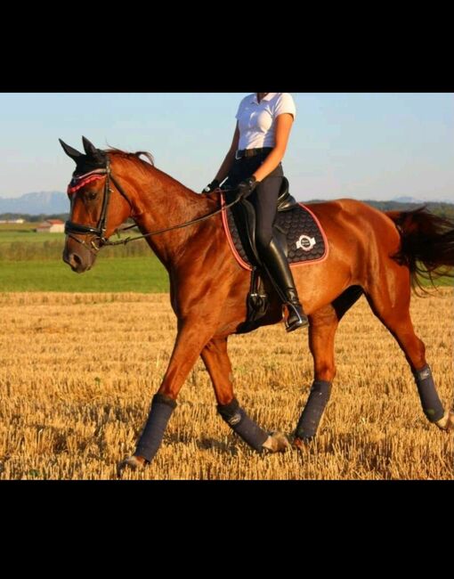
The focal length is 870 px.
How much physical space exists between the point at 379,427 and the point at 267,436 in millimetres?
1559

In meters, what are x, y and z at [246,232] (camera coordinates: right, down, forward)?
(0.15, -0.45, 7.00)

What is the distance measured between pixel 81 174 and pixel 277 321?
2.06 metres

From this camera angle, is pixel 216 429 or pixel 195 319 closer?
pixel 195 319

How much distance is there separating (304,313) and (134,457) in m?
1.84

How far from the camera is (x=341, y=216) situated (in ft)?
26.3

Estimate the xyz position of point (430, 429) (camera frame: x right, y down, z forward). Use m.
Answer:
(1.97, 1.36, 8.44)

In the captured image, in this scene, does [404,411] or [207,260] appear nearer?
[207,260]

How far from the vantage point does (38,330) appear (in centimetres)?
1873

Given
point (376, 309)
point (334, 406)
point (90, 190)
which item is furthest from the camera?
point (334, 406)

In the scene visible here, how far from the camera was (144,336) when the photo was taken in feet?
56.9

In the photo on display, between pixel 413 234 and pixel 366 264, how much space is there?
760 millimetres

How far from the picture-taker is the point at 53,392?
10906 millimetres

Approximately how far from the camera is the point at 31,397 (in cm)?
1070

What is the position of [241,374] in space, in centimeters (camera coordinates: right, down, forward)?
(20, 117, 1199)

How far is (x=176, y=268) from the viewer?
689 centimetres

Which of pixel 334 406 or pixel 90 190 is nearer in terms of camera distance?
pixel 90 190

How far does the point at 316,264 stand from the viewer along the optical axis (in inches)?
294

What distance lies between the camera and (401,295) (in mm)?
8164

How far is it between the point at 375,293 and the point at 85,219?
2927 mm

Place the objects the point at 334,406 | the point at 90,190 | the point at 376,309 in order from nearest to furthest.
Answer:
1. the point at 90,190
2. the point at 376,309
3. the point at 334,406

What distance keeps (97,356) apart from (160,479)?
26.2 ft

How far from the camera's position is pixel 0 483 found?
638cm
